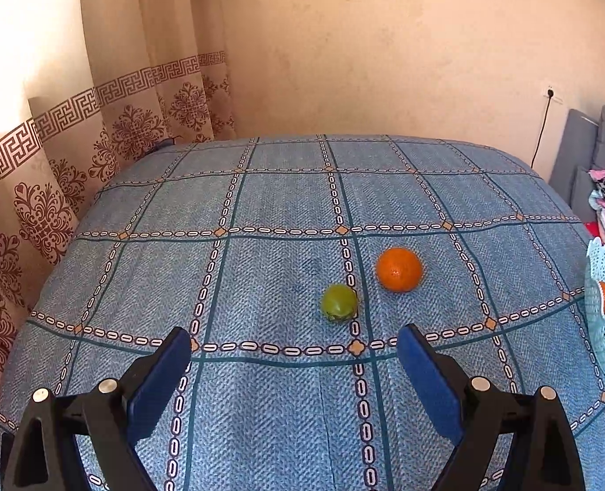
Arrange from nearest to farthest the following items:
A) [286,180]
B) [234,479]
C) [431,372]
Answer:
1. [431,372]
2. [234,479]
3. [286,180]

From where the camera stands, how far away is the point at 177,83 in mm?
572

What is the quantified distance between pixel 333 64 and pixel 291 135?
2.077 feet

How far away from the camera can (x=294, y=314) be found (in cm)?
21.1

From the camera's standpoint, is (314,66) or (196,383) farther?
(314,66)

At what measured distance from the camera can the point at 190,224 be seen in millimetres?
290

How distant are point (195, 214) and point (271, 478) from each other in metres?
0.277

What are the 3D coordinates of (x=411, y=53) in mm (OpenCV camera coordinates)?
(432, -753, 809)

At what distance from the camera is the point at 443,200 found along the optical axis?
0.317 m

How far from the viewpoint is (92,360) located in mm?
165

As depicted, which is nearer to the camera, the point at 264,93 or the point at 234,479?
the point at 234,479

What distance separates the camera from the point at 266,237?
27.3cm

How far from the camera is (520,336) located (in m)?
0.176

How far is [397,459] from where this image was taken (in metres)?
0.126

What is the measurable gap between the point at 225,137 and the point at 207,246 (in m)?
0.919

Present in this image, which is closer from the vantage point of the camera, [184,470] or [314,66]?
[184,470]

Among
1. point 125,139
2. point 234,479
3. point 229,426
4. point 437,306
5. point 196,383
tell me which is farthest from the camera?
point 125,139

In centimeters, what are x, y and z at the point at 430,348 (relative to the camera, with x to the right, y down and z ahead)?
(4.7, 3.8, 8.7)

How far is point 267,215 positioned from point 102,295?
198 millimetres

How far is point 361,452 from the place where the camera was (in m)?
0.133

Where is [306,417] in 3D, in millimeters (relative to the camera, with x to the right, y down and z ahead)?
(3, 112, 152)

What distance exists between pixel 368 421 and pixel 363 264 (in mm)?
141

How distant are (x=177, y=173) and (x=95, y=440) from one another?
1.341ft
